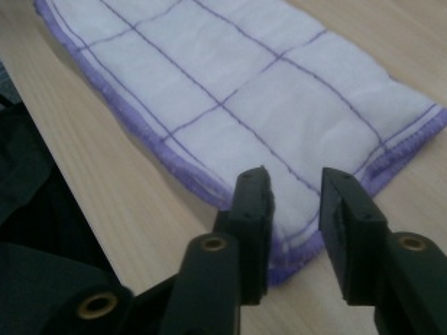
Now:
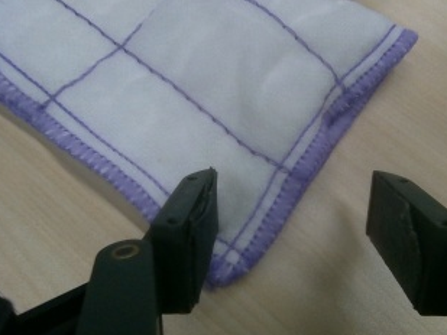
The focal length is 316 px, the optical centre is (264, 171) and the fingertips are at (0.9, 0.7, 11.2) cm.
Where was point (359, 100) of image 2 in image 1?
[399, 160]
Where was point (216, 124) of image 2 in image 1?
[282, 164]
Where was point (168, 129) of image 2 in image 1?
[246, 163]
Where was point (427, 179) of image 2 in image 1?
out of view
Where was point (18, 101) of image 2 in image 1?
[149, 136]
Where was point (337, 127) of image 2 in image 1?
[378, 180]
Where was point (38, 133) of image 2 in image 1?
[155, 158]
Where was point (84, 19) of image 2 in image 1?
[199, 85]
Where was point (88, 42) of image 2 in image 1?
[199, 100]
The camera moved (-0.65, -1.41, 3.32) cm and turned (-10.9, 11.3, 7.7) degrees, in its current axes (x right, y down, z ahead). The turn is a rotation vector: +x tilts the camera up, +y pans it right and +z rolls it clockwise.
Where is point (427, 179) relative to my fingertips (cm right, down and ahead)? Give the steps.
Same point in image 1: out of view, so can't triangulate
Estimated depth ≈ 12.7 cm
Right of the camera = (x - centre x) * depth / focal length = (427 - 264) * 12.7 / 316 = 6.6 cm
Down from the camera = (y - centre y) * depth / focal length = (179 - 171) * 12.7 / 316 = 0.3 cm
From the fingertips = (right, down, depth) - fingertips = (6.6, 0.3, 12.7) - (0.9, 0.7, 11.2) = (5.7, -0.4, 1.5) cm
If I closed now, would that point be between the fingertips? no
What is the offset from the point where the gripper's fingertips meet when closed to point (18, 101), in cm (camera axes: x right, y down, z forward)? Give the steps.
Same point in image 1: (149, 136)
Lens distortion: small
Corrected for the turn = (149, 136) rotated by (10.9, -11.3, -7.7) degrees = (57, 89)
Shift in x = 57 - 18 = 39 px
Pixels from centre = 57 - 264 = -207 px
Depth = (focal length * move right - pixels from centre * move ahead) / shift = (316 * (-0.65) - (-207) * 3.32) / 39 = (-205.4 - (-687.24)) / 39 = 481.84 / 39 = 12.4 cm
Right of the camera ≈ -9.8 cm
Down from the camera ≈ -2.8 cm
From the fingertips = (right, down, depth) - fingertips = (-9.8, -2.8, 12.4) - (0.9, 0.7, 11.2) = (-10.7, -3.5, 1.2) cm
If I closed now, would that point be between the fingertips? no
